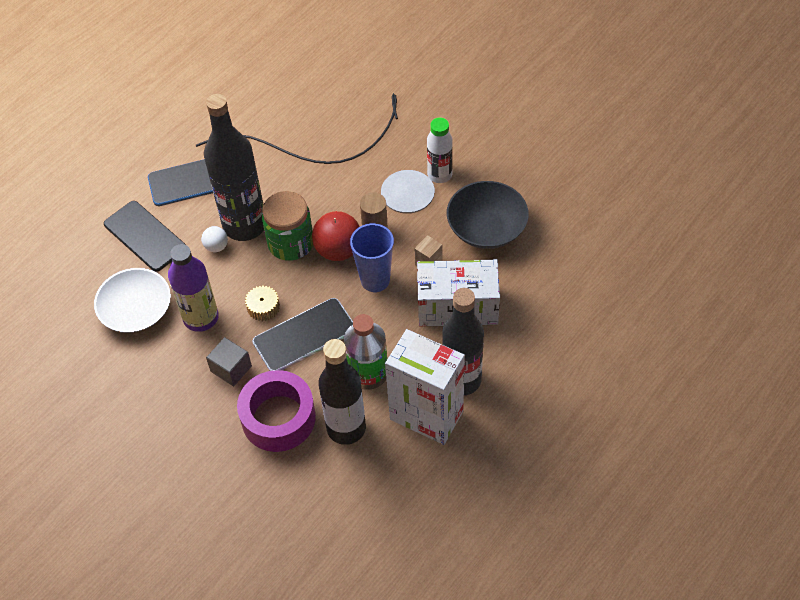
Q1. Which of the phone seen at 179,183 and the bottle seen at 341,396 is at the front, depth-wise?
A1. The closer one is the bottle.

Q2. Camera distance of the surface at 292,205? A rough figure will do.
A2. 1.9m or so.

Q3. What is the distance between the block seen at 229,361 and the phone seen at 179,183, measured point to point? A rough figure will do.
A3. Looks like 0.4m.

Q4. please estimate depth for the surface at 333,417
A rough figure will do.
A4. I'd estimate 1.8m.

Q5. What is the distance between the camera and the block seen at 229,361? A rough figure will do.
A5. The depth is 1.9m.

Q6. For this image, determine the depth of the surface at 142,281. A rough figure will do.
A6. The depth is 2.0m.

